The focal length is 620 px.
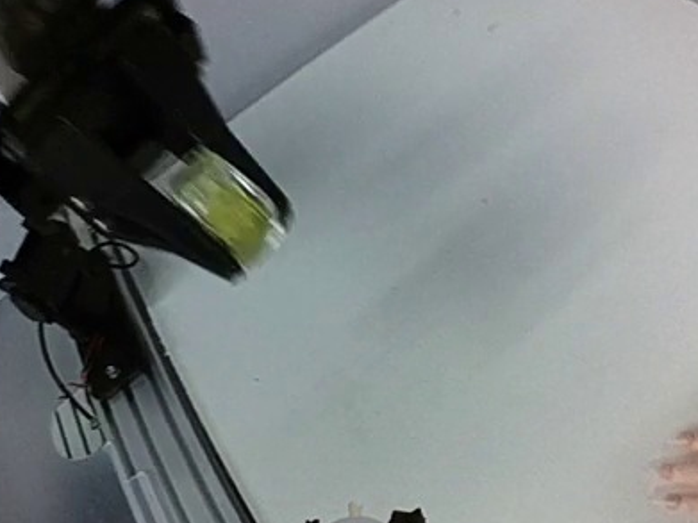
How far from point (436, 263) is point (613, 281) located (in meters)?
0.155

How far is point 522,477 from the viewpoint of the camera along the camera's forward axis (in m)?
0.418

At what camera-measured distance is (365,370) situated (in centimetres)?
51.1

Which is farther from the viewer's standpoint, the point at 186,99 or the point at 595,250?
the point at 595,250

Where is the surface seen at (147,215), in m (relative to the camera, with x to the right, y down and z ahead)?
(-0.067, -0.015, 0.196)

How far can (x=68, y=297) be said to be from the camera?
22.19 inches

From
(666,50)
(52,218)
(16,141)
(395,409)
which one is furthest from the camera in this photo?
(666,50)

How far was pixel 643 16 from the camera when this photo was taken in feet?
2.012

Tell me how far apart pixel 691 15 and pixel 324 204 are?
475mm

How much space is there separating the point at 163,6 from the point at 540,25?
0.559 metres

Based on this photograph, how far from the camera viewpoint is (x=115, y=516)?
0.508m

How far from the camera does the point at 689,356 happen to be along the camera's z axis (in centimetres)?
41.5

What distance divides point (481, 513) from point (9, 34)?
41.0 centimetres

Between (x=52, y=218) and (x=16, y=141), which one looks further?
(x=52, y=218)

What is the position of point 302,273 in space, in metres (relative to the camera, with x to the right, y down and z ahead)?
(-0.044, 0.012, 0.588)

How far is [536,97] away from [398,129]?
5.91 inches

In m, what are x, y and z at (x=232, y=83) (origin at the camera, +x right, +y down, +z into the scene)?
(-0.149, -0.227, 0.754)

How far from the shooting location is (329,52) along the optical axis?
2.506 ft

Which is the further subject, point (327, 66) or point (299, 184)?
point (327, 66)

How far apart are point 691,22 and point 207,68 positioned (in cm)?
58.0

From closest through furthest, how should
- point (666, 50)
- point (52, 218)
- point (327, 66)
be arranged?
point (52, 218), point (666, 50), point (327, 66)

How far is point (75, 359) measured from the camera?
2.058 ft

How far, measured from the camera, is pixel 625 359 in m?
0.434
